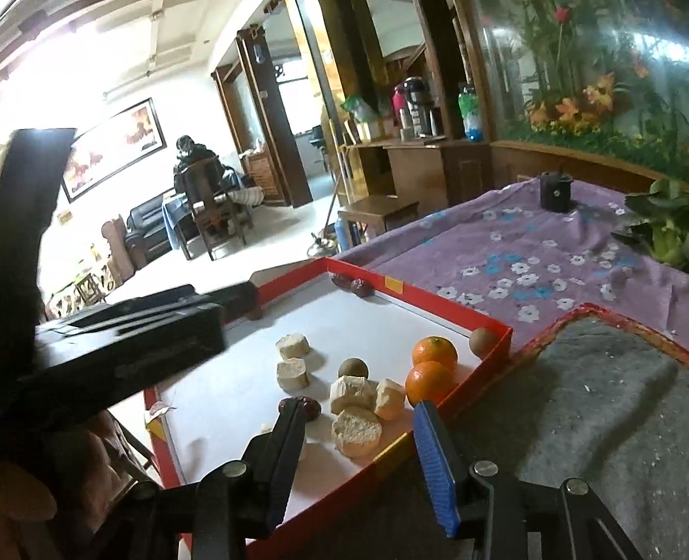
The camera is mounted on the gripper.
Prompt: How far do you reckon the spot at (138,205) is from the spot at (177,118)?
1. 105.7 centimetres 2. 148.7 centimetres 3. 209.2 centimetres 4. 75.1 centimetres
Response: 2. 148.7 centimetres

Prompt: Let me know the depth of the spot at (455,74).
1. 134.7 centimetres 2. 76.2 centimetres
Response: 1. 134.7 centimetres

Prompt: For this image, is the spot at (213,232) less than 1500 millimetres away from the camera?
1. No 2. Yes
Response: 1. No

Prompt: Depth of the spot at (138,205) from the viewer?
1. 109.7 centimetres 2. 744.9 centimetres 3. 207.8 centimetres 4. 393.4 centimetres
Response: 4. 393.4 centimetres

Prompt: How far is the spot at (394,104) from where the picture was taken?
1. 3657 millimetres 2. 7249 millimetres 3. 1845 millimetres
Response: 3. 1845 millimetres

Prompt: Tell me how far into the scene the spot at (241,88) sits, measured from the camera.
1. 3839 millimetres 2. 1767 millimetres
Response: 1. 3839 millimetres

